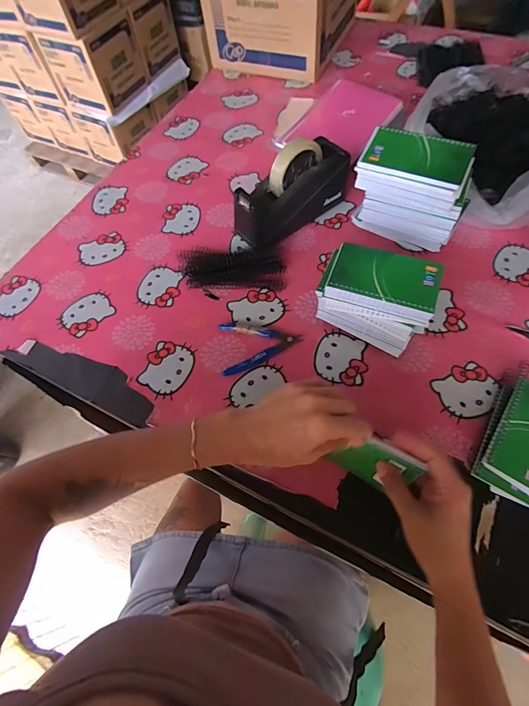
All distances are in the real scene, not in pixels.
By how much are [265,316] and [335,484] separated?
0.26 metres

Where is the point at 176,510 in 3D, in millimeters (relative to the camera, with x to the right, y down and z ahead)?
(-177, 314, 703)

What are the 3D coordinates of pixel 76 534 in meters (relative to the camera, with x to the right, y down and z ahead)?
(-0.660, 0.633, 1.229)

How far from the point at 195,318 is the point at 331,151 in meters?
0.36

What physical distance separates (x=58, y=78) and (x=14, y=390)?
61.77 inches

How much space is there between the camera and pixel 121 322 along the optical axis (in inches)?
22.04

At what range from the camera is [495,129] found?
563 mm

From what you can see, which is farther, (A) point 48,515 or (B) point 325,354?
(B) point 325,354

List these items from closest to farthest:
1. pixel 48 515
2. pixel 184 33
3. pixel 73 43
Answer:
pixel 48 515 < pixel 73 43 < pixel 184 33

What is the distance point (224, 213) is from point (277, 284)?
205 mm

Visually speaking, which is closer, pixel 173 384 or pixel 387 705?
pixel 173 384

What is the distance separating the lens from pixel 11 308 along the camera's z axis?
59.3 cm

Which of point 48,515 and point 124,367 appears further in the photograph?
point 124,367

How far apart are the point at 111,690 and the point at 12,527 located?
160mm

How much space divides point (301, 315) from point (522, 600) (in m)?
0.42

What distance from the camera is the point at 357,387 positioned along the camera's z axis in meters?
0.48

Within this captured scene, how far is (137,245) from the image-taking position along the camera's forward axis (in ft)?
2.11

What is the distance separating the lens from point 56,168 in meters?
2.31

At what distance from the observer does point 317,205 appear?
61.2 cm

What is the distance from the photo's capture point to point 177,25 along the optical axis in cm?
204.8

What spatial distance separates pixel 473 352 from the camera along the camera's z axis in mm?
495

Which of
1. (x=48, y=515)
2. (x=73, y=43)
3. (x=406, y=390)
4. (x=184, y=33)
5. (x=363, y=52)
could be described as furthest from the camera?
(x=184, y=33)

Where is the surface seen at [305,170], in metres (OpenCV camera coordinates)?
(0.067, -0.297, 0.571)
